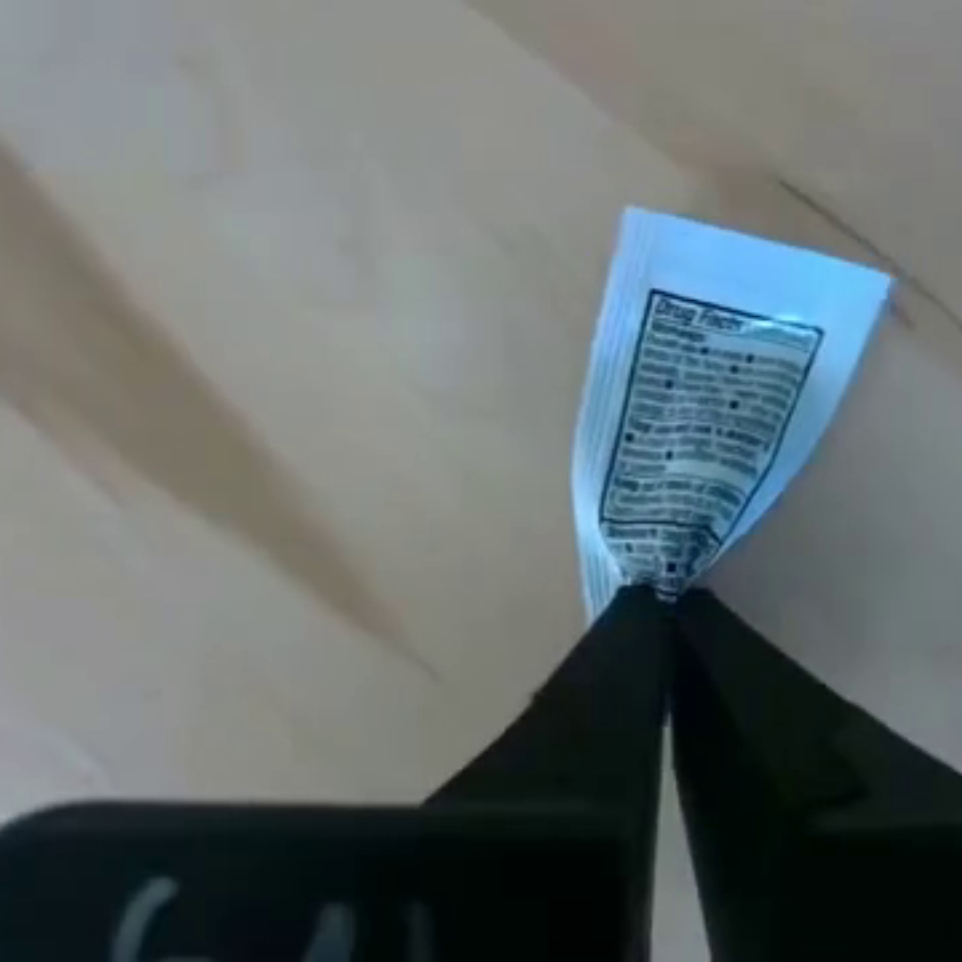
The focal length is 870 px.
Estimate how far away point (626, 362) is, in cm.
9.3
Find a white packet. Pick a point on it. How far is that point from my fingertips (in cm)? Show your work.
Where the fingertips would meet: at (677, 642), depth ≈ 11.0 cm
White packet: at (736, 324), depth ≈ 9.1 cm
Ahead = object depth - fingertip depth = 9.1 - 11.0 = -1.9 cm
Right of the fingertips ≈ 0.5 cm
Down from the fingertips ≈ -3.7 cm
Straight-line distance = √(ahead² + right² + down²) = √((-1.9)² + 0.5² + (-3.7)²) = 4.2 cm
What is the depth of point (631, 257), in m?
0.09
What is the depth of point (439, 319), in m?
0.10
